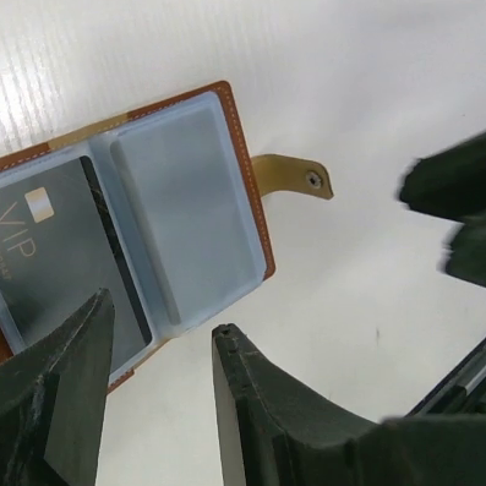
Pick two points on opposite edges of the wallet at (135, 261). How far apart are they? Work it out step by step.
Actual size ≈ 9.9 cm
Opposite edges: (88, 127), (164, 341)
Size in pixels = sqrt((164 - 88)^2 + (341 - 127)^2) = 227 px
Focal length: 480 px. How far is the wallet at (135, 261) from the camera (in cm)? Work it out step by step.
Depth = focal length * actual size / size in pixels = 480 * 9.9 / 227 = 20.9 cm
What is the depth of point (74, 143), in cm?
18.6
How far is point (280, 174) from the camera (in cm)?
25.0
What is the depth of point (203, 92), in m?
0.225
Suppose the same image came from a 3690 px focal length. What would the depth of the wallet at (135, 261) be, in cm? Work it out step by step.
Depth = focal length * actual size / size in pixels = 3690 * 9.9 / 227 = 160.9 cm
